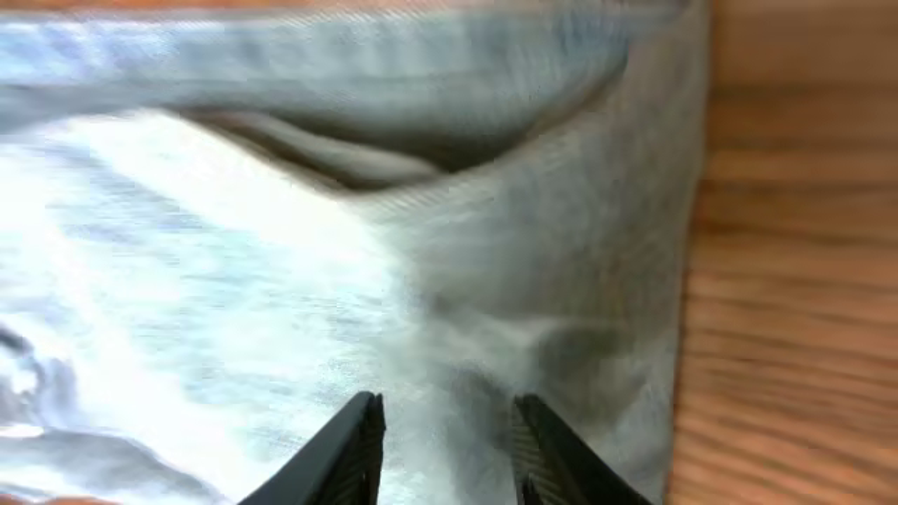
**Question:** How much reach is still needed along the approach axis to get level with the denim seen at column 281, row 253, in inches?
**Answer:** 2.0 in.

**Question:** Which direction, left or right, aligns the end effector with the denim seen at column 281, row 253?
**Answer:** Left.

